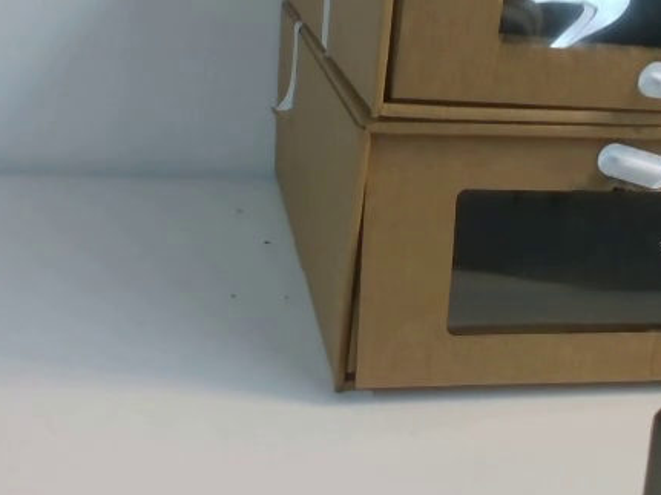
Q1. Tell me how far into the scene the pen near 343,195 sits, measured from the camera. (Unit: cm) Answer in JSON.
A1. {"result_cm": null}

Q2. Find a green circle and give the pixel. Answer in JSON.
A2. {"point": null}

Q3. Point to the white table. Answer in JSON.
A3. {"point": [117, 437]}

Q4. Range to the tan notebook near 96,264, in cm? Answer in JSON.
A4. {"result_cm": null}

